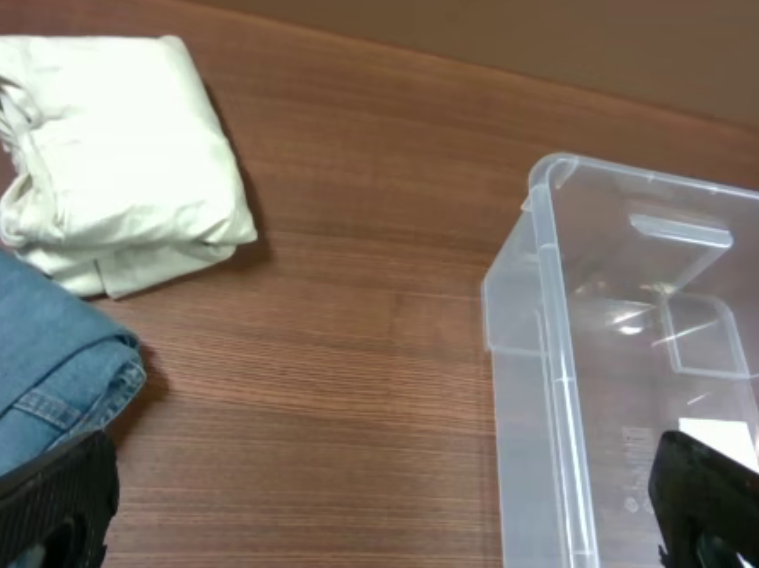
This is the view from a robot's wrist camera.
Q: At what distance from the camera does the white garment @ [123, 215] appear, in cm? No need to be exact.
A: 34 centimeters
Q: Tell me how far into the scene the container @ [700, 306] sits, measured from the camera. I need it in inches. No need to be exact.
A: 19 inches
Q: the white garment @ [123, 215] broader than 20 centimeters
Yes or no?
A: no
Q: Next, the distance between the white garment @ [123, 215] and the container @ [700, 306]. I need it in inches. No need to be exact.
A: 19 inches
